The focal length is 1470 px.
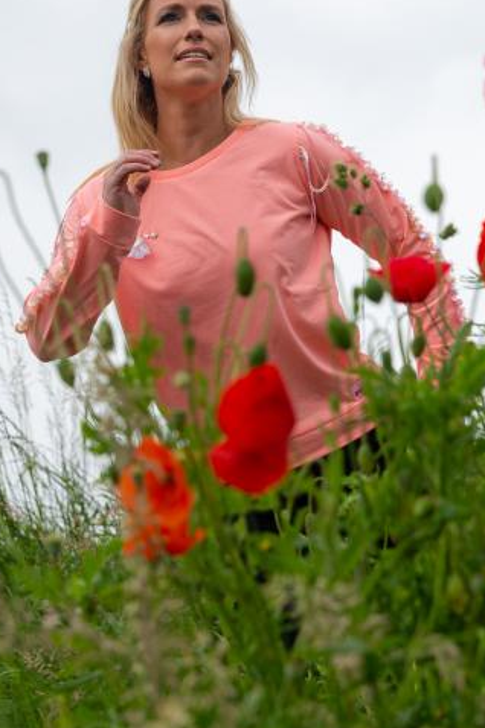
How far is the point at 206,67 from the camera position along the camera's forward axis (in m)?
3.04

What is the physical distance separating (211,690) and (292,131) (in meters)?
2.03

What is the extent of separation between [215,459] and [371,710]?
445mm

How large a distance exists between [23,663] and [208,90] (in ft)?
4.04

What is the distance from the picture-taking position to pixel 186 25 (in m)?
3.09

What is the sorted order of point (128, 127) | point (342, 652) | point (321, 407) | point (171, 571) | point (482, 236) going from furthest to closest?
point (128, 127)
point (321, 407)
point (482, 236)
point (171, 571)
point (342, 652)

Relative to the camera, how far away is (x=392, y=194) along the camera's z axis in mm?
2844

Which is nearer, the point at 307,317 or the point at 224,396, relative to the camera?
the point at 224,396

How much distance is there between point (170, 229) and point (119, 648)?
1.85 metres

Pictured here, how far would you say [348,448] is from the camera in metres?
2.58

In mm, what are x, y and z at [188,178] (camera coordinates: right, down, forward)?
(-110, -376, 2986)

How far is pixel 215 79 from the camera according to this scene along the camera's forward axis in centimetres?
306

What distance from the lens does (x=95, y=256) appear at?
267 cm

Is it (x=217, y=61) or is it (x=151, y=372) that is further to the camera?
(x=217, y=61)

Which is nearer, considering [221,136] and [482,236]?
[482,236]

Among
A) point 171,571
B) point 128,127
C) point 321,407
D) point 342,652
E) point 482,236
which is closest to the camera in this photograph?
point 342,652

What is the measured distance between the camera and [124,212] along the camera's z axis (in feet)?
8.60

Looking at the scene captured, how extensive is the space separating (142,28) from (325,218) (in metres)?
0.71

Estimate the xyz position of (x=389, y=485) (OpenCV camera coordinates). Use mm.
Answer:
(118, 97, 1184)

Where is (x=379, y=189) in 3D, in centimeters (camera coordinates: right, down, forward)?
(26, -33, 281)

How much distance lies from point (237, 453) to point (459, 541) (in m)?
0.19

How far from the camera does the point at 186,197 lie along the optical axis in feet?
9.64

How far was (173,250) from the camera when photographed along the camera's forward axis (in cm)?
284
